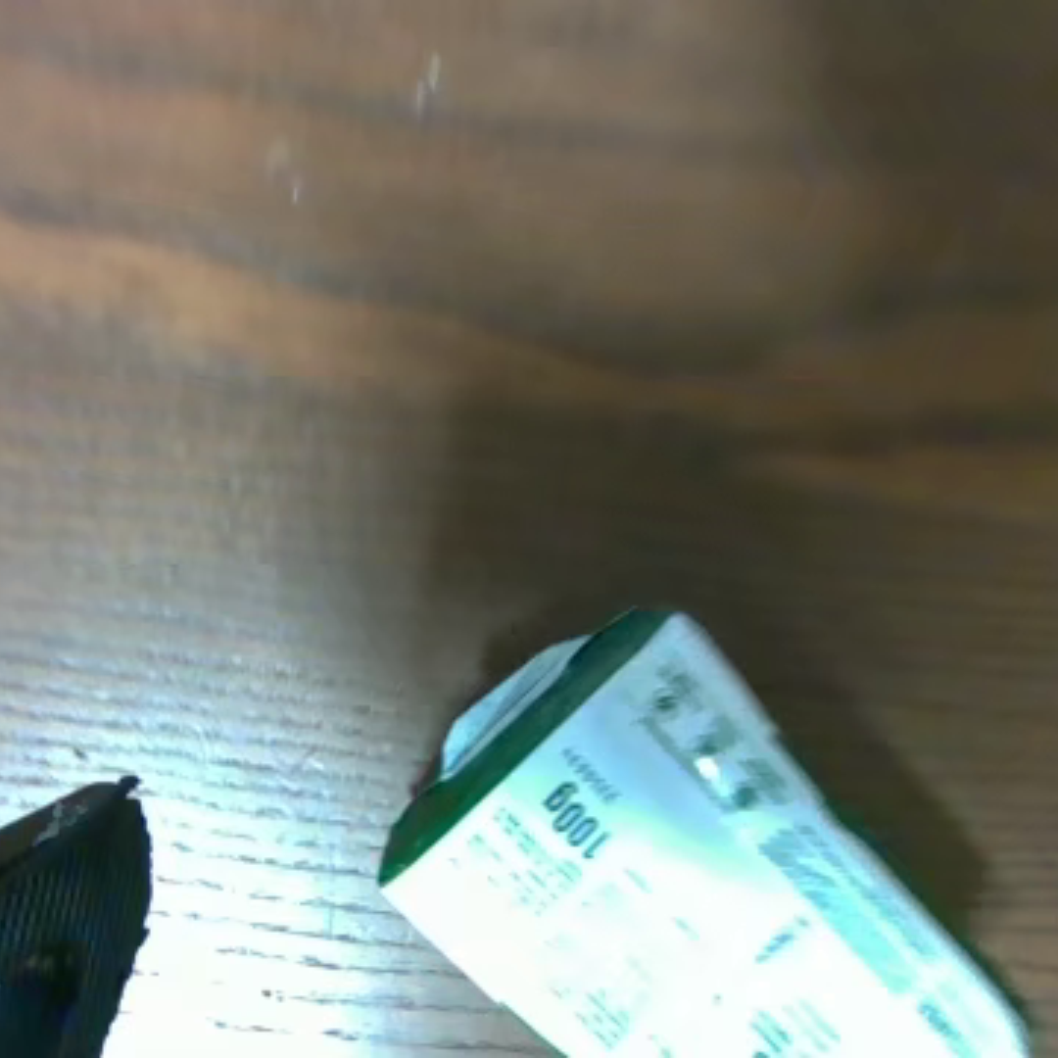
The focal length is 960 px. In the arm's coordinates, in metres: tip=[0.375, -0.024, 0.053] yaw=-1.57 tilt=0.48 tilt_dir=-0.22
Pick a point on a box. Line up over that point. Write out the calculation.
Box: pixel (627, 868)
Going straight down, the gripper lands at: (566, 787)
Offset right in the image ≈ 0.008 m
Offset up in the image ≈ -0.012 m
Image right, in the arm's axes = (cos(yaw), sin(yaw)) = (cos(-1.57), sin(-1.57)) = (0.001, -1.000)
Image up, in the arm's axes = (-sin(yaw), cos(yaw)) = (1.000, 0.001)
Move = offset right · image right + offset up · image up = 0.008 · (0.001, -1.000) + (-0.012) · (1.000, 0.001) = (-0.012, -0.008) m
Target = tip + move = (0.375, -0.024) + (-0.012, -0.008) = (0.363, -0.032) m
Distance to move = √((-0.012)² + (-0.008)²) = 0.014 m
Already lined up (within 0.02 m)? 0.014 < 0.02, so yes
